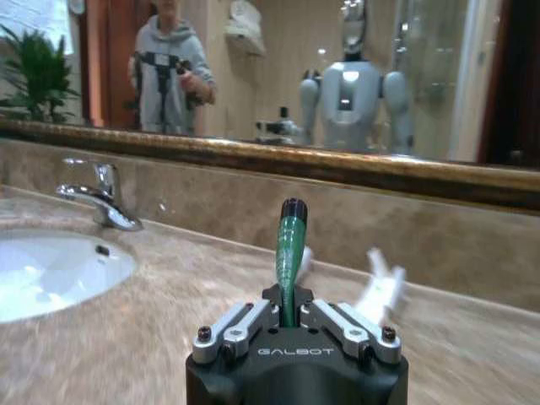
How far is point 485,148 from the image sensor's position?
1155 mm

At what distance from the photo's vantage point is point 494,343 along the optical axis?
1.225ft

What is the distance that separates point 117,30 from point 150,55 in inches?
30.93

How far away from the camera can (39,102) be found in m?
1.08

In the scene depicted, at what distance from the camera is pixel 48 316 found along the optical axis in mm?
348

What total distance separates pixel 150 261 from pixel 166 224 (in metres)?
0.20

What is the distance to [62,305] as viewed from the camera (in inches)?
16.20

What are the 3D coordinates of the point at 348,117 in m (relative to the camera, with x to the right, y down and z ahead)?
(0.319, -0.283, 1.148)

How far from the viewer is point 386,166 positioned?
1.654 feet

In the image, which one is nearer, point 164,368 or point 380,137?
point 164,368

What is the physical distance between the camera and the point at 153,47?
1.38 metres

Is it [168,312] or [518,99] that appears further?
[518,99]

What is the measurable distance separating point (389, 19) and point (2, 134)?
2194mm

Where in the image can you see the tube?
(289, 254)

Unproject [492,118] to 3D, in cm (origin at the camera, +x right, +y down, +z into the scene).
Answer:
(91.6, -27.9, 113.5)

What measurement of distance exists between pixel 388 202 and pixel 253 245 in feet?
0.97

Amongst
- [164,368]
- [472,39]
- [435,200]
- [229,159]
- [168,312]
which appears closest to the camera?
[164,368]

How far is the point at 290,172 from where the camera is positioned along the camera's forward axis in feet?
1.92
